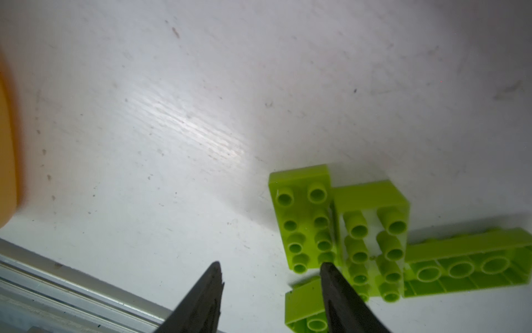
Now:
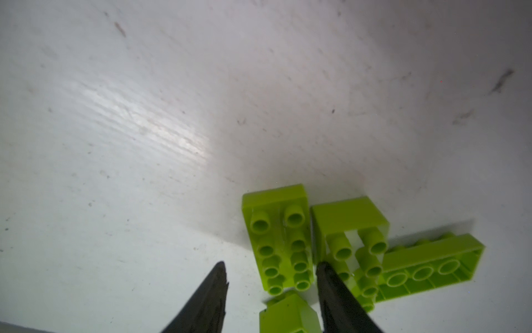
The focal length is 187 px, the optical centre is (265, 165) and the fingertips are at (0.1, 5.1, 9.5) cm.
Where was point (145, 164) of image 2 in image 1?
[191, 144]
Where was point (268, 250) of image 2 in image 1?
[292, 226]
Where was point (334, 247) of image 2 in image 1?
[349, 224]
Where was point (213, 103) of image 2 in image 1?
[244, 89]
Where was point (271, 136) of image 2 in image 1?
[296, 118]
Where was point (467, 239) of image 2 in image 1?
[518, 233]
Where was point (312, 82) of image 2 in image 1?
[333, 64]
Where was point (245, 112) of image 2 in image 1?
[272, 96]
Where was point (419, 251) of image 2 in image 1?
[455, 243]
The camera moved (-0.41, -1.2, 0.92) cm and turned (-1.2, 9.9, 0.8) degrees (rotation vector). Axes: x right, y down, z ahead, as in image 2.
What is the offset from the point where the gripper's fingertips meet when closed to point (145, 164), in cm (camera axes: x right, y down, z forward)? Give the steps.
Match in image 1: (191, 144)
Lens distortion: small
With the camera's turn undone = (191, 144) rotated by (1.2, -9.9, -0.8) degrees = (150, 139)
Shift in y = 139 − 164 = -25 px
Pixels from centre = 139 − 165 = -26 px
Depth = (focal length × move down − pixels from centre × move ahead) / shift = (187 × (-1.2) − (-26) × 0.92) / (-25) = (-224.4 − (-23.92)) / (-25) = -200.48 / (-25) = 8.0 cm
Right of the camera = (x − centre x) × depth / focal length = (145 − 265) × 8.0 / 187 = -5.1 cm
Down from the camera = (y − centre y) × depth / focal length = (164 − 165) × 8.0 / 187 = 0.0 cm
Offset = (right, down, depth) − fingertips = (-5.1, 0.0, 8.0) − (0.1, 5.1, 9.5) = (-5.2, -5.1, -1.5) cm
Would the fingertips close on that exact spot? no
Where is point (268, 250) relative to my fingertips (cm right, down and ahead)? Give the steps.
Match in image 1: (292, 226)
Lens distortion: small
With the camera's turn undone = (292, 226) rotated by (1.2, -9.9, -0.8) degrees = (260, 221)
Shift in y = 221 − 250 = -29 px
Pixels from centre = 221 − 165 = 56 px
Depth = (focal length × move down − pixels from centre × move ahead) / shift = (187 × (-1.2) − 56 × 0.92) / (-29) = (-224.4 − 51.52) / (-29) = -275.92 / (-29) = 9.5 cm
Right of the camera ≈ 0.1 cm
Down from the camera ≈ 4.0 cm
Offset = (right, down, depth) − fingertips = (0.1, 4.0, 9.5) − (0.1, 5.1, 9.5) = (0.0, -1.1, 0.0) cm
Would the fingertips close on that exact spot? yes
